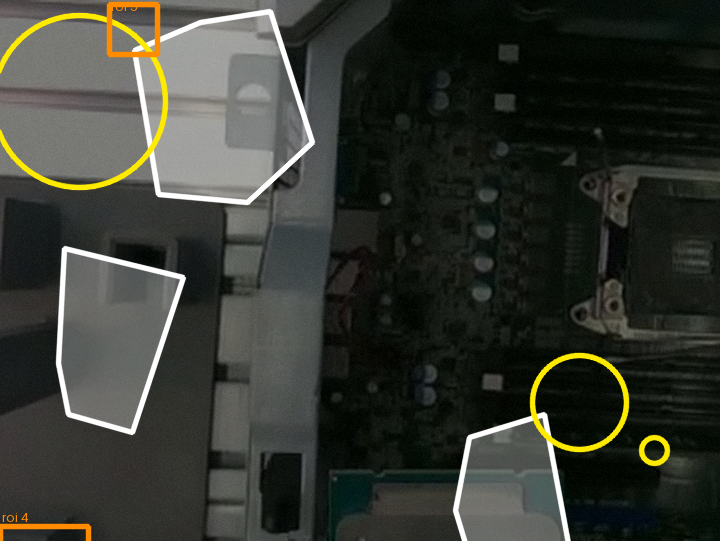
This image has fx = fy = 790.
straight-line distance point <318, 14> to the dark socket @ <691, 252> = 8.4 in
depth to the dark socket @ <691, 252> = 13.2 in
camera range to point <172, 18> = 14.1 in
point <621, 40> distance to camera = 13.3 in
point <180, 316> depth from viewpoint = 14.0 in
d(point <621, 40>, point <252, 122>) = 8.0 in
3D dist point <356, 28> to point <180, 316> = 7.4 in
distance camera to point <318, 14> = 7.9 in
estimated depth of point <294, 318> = 7.5 in
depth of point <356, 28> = 8.1 in
